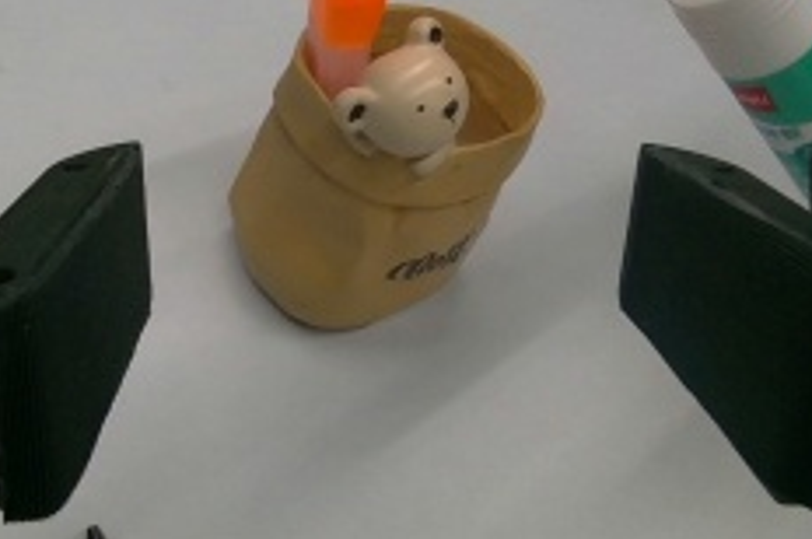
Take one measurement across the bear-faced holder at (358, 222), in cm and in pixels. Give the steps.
Actual size ≈ 7.2 cm
Edge pixels: (268, 113), (484, 221)
Size in pixels = √((484 − 268)² + (221 − 113)²) = 241 px
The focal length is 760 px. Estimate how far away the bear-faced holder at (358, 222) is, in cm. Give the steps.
Depth = focal length × actual size / size in pixels = 760 × 7.2 / 241 = 22.7 cm
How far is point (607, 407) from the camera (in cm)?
24.8
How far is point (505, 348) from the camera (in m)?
0.256
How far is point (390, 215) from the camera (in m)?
0.206
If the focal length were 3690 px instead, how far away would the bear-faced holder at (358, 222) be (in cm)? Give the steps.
Depth = focal length × actual size / size in pixels = 3690 × 7.2 / 241 = 110.2 cm
